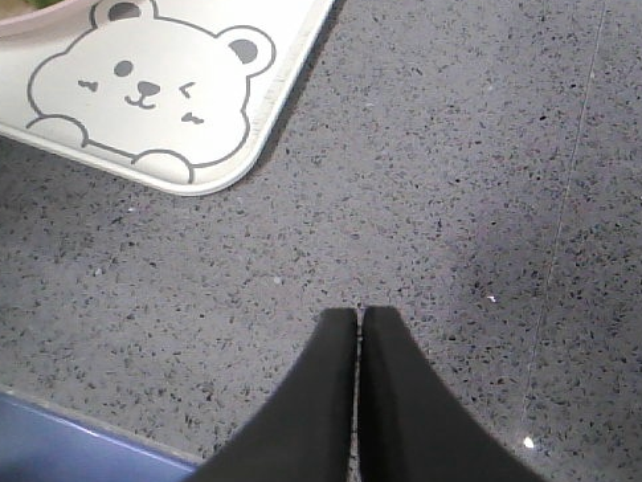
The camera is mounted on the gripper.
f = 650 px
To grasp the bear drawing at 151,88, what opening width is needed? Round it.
About 10 cm, judging by the image.
